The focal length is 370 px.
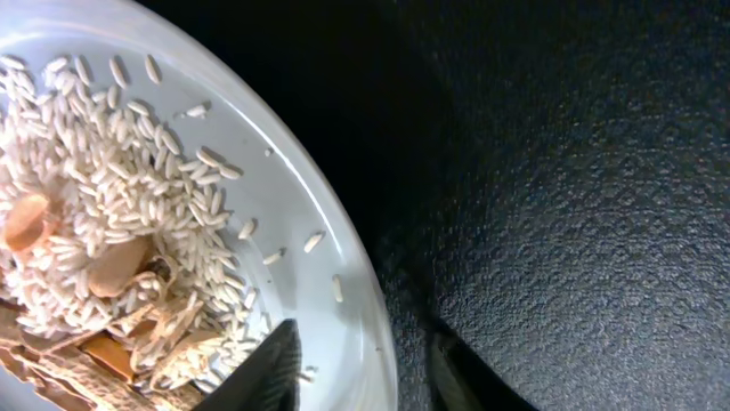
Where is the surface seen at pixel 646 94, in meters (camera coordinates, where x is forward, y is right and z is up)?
(0.074, 0.056, 0.023)

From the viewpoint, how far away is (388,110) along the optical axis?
0.087m

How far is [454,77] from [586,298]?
62mm

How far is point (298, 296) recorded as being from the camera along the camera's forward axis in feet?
0.328

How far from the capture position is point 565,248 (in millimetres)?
87

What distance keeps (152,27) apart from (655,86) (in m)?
0.109

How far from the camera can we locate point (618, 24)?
2.81 inches

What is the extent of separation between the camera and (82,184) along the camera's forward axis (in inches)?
3.64

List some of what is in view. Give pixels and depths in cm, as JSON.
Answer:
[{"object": "arm-hidden plate", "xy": [299, 204], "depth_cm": 9.2}]

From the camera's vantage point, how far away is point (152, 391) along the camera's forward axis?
4.37 inches

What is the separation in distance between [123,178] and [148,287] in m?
0.028

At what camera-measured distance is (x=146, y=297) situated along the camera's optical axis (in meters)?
0.093

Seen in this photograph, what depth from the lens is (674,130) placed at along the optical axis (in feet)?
0.244

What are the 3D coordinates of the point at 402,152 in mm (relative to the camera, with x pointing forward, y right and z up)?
(89, 8, 13)

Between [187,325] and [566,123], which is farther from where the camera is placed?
[187,325]
